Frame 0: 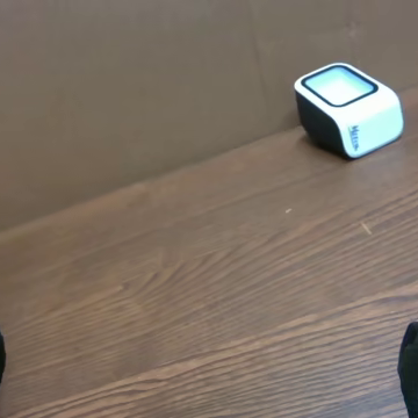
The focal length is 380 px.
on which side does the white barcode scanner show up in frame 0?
right
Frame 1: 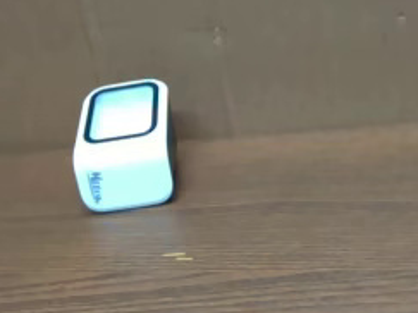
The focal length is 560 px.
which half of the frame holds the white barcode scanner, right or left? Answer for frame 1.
left
